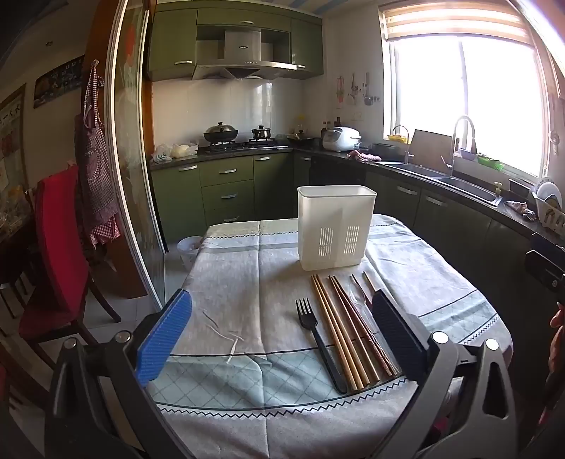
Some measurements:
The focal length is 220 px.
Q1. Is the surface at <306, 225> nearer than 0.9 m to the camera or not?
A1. Yes

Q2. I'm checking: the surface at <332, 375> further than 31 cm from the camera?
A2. No

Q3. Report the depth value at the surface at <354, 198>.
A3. 0.367 m

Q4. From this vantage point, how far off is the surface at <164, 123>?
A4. 1.750 m

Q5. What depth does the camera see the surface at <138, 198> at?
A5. 1.056 m

